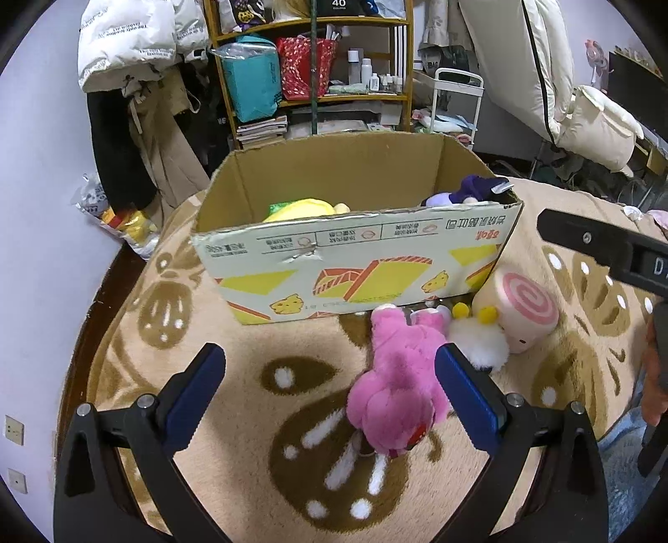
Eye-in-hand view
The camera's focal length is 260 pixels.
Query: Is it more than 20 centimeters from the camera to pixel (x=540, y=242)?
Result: Yes.
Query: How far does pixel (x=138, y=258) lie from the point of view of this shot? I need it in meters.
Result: I'd estimate 0.967 meters.
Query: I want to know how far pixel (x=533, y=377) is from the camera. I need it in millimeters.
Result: I'd estimate 174 millimeters.
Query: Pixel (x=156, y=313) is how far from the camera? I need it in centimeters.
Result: I'd say 25.8 centimeters.
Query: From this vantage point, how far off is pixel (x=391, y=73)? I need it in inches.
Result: It's about 33.8 inches away.
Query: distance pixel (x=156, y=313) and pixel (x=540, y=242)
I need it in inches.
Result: Somewhere around 20.5 inches.
